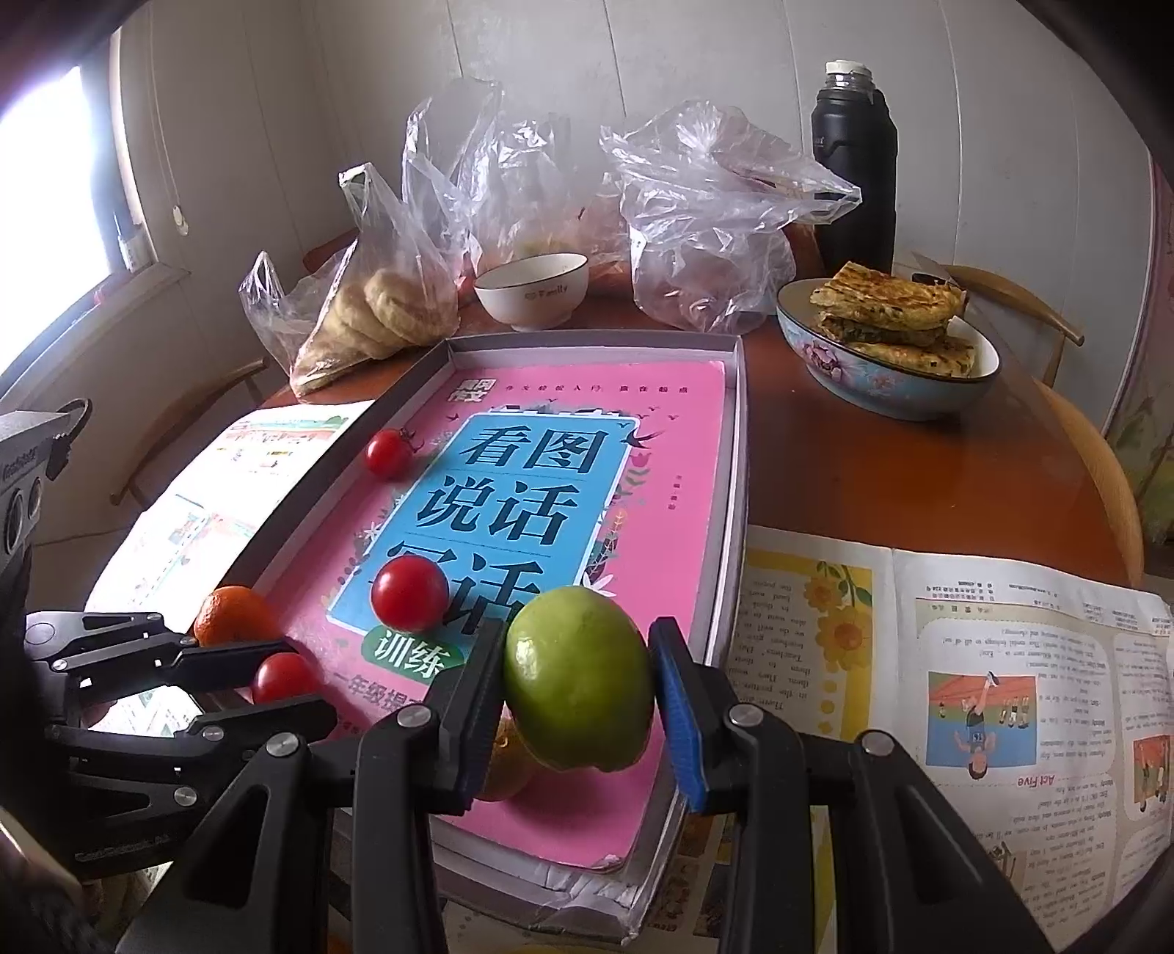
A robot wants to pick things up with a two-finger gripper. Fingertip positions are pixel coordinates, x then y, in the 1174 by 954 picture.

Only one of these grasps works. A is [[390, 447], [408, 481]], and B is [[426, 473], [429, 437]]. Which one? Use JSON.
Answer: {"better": "A", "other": "slips"}

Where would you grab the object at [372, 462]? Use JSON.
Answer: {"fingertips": [[361, 481], [431, 447]]}

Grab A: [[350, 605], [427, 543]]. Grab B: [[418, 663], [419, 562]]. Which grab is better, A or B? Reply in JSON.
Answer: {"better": "B", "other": "misses"}

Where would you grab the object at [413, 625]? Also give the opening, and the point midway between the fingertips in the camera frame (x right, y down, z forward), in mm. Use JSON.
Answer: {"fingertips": [[365, 589], [489, 622]], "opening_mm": 67, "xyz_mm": [-67, 38, 175]}

